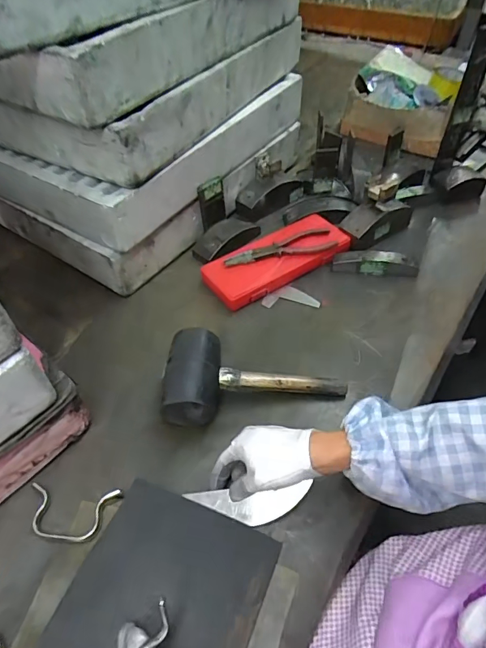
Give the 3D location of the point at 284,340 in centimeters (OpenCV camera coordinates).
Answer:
(6.2, 2.4, 65.2)

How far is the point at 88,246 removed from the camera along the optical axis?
67.4 cm

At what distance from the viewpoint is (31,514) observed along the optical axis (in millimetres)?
480

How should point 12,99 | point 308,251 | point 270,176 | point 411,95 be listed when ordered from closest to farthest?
point 12,99 → point 308,251 → point 270,176 → point 411,95

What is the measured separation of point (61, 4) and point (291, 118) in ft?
1.765

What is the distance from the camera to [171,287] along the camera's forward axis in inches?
28.69

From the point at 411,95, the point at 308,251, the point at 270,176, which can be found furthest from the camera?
the point at 411,95

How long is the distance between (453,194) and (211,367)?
0.651m

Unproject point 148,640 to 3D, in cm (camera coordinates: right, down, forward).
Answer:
(-7.8, 26.1, 35.7)

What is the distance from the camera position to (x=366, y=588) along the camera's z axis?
0.454 meters

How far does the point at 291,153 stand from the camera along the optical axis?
96.6 centimetres

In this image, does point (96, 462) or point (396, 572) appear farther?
point (96, 462)

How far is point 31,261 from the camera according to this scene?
2.695 ft

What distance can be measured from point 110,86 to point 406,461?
1.753 ft

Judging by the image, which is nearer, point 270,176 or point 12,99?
point 12,99

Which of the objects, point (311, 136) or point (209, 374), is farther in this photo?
point (311, 136)

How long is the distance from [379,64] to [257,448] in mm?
1113

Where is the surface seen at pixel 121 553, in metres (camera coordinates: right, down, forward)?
(-0.124, 0.234, 0.441)

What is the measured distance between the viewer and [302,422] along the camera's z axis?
57.2 cm

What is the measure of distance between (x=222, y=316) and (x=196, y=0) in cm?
43.6

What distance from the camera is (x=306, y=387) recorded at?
56.5cm

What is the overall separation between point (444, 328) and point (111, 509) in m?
0.522

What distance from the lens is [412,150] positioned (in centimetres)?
101.2
